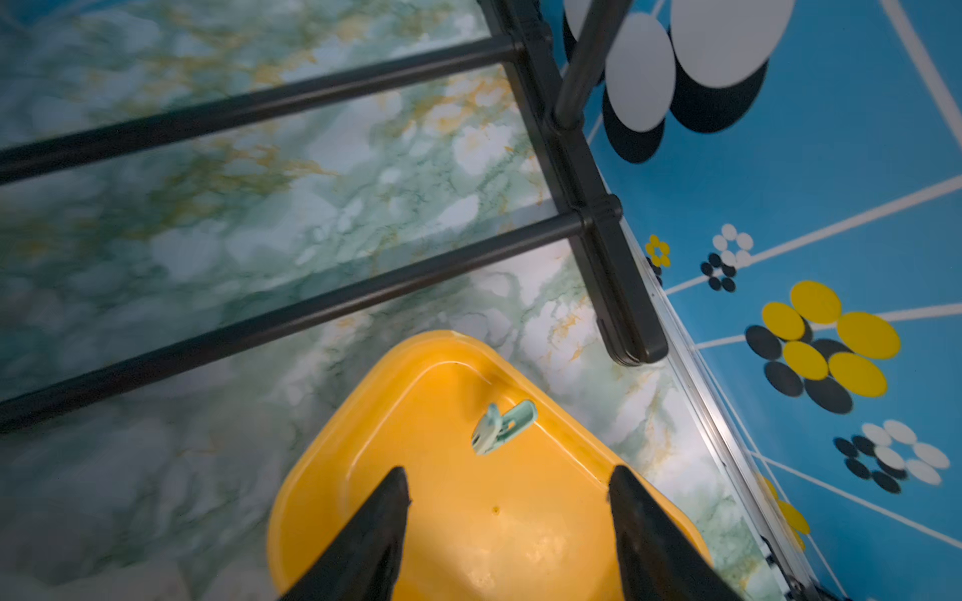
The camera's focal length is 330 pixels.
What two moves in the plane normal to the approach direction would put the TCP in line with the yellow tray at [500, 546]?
Just 0.5 centimetres left and 17.6 centimetres down.
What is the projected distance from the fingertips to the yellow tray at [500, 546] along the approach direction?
Something like 8.1 centimetres.
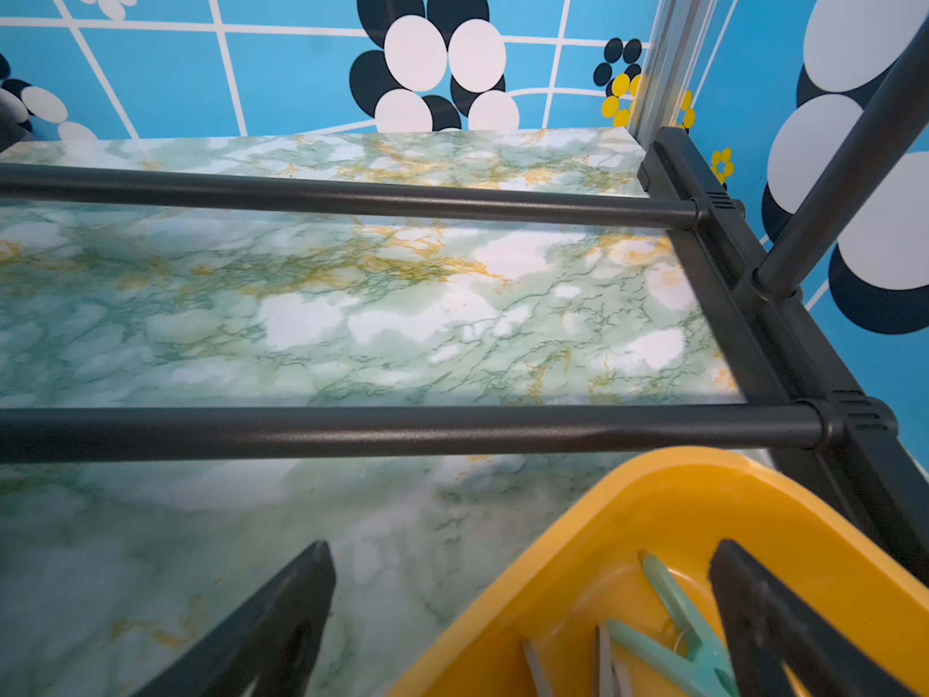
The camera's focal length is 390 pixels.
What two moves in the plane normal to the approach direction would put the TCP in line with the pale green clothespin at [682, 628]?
Just 5.8 centimetres right and 6.6 centimetres down.
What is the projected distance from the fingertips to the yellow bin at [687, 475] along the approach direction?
Something like 3.4 centimetres.
